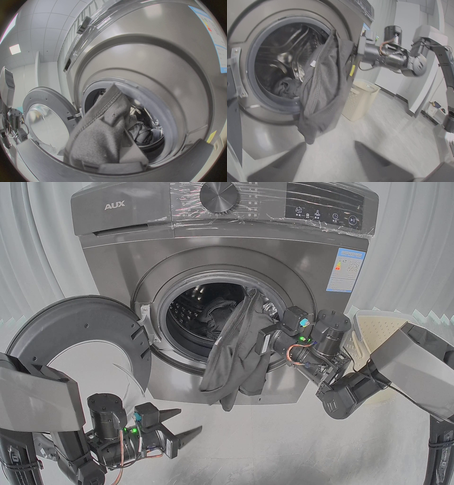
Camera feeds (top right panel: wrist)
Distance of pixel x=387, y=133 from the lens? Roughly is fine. 76 cm
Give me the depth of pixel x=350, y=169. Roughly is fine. 37 cm
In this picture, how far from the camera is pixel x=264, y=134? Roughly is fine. 20 cm
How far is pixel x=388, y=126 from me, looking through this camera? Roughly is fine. 87 cm
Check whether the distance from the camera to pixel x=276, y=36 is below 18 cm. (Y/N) N
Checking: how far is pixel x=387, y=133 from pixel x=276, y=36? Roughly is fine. 119 cm
